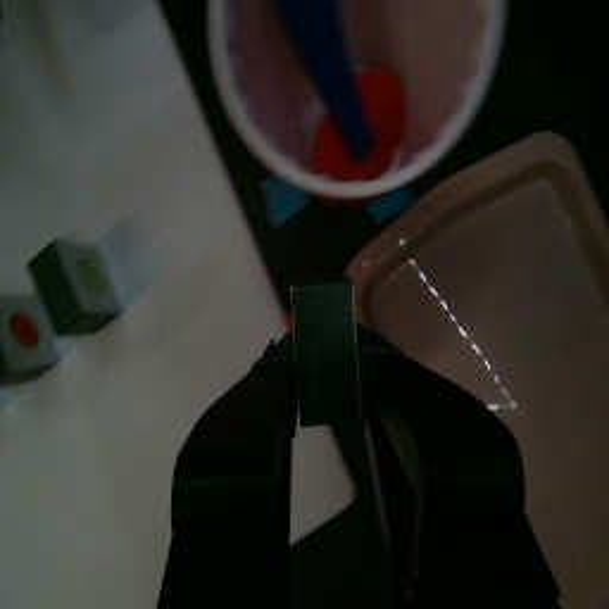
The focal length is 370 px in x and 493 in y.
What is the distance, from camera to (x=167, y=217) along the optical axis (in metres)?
0.237

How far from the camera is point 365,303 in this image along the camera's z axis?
22.0cm

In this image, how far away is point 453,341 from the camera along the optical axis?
21.8 cm

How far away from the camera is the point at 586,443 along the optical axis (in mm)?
209

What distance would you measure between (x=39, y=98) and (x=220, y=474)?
0.274m

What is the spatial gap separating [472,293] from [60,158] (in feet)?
0.892

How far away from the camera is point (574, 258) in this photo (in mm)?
212

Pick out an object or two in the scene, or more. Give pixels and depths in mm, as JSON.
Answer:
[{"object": "pink tray", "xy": [512, 262], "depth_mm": 215}]

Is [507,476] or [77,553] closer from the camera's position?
[507,476]

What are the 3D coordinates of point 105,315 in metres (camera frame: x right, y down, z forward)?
(-0.124, 0.005, 0.228)

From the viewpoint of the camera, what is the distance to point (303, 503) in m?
0.220

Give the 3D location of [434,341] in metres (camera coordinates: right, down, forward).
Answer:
(0.075, 0.016, 0.219)

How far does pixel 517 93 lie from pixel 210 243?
0.197m

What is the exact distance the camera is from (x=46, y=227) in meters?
0.247

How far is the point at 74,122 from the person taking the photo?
0.245m

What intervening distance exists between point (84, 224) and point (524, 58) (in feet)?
0.936

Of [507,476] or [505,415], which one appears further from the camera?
[505,415]
